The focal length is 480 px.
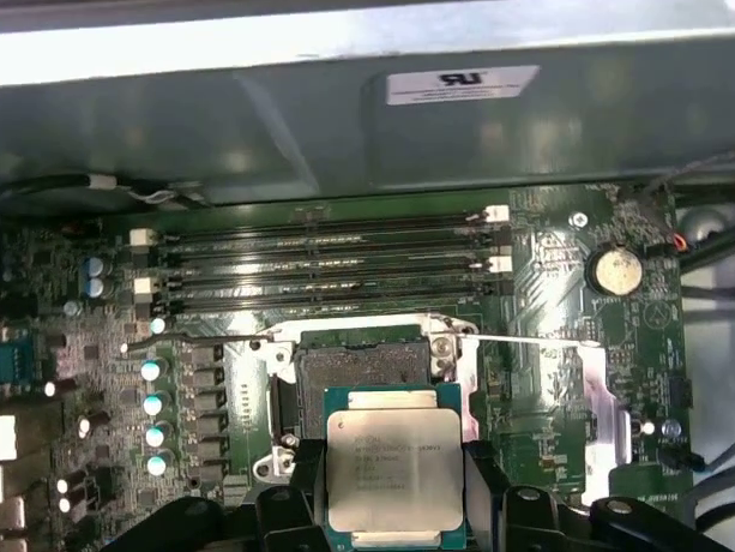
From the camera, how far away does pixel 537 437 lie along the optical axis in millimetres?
210

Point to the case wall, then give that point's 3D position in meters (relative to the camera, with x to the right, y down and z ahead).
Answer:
(367, 117), at (0.000, -0.039, 0.117)

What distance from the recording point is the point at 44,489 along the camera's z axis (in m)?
0.205

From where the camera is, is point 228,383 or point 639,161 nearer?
point 639,161

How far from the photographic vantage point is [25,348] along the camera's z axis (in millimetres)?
210

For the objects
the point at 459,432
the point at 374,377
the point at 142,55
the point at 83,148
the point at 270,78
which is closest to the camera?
the point at 142,55

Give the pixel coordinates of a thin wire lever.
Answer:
(181, 339)

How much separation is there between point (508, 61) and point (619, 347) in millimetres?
163

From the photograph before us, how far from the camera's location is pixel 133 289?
7.69 inches

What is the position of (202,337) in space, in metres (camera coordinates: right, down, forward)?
(-0.074, 0.027, 0.211)

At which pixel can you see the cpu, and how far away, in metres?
(393, 462), 0.151 metres

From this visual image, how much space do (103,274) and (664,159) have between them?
0.783ft

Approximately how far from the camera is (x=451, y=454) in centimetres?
15.0

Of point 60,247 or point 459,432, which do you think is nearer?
point 459,432

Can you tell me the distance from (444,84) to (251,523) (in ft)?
0.343

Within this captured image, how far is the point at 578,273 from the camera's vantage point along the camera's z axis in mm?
211

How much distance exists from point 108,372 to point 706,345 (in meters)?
0.278

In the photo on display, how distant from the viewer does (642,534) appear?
98 mm

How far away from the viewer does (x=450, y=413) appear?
0.504 ft

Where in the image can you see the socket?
[365, 377]

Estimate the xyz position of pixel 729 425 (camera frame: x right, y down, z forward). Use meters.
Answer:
(0.171, 0.071, 0.223)
